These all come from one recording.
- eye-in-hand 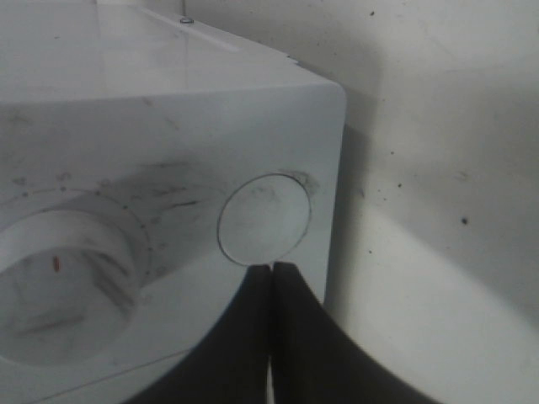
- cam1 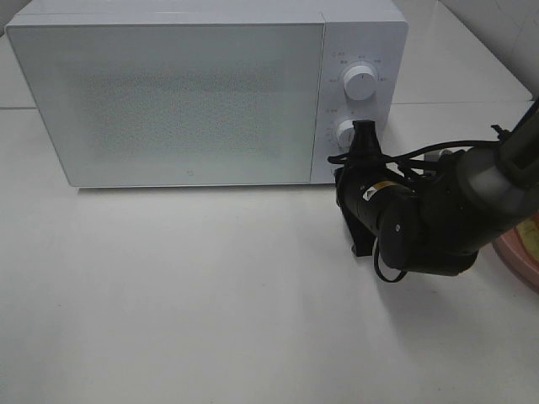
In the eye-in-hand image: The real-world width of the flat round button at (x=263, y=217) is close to 1.4 inches.
